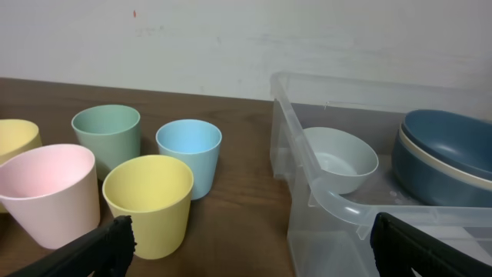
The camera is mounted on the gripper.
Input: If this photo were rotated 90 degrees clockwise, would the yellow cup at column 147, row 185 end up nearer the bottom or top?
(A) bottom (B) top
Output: B
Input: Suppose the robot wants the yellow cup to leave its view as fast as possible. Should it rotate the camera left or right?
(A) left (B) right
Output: B
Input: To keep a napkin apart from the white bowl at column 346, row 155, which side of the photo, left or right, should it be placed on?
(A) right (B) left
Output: B
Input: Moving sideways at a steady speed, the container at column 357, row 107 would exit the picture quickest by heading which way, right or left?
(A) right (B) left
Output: A
